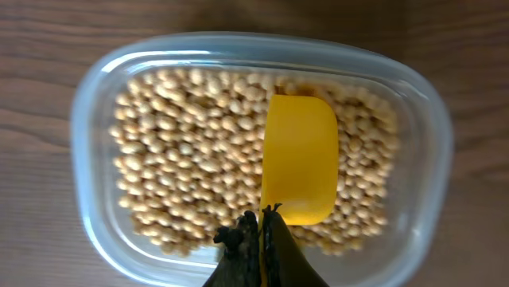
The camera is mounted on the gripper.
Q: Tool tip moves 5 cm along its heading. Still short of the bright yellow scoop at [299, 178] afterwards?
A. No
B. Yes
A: A. No
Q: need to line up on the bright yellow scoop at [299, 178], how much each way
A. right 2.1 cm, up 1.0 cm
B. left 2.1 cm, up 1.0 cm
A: A. right 2.1 cm, up 1.0 cm
